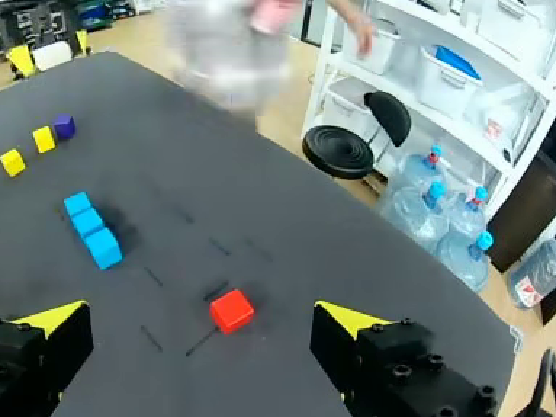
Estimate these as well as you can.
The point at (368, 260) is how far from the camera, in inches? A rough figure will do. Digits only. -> 15
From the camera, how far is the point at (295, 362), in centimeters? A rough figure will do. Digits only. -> 28
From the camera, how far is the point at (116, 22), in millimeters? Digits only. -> 3076
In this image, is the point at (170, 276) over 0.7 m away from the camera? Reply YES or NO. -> NO.
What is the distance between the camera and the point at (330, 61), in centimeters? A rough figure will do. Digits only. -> 142
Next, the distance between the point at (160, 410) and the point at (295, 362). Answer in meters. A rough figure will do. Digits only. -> 0.14
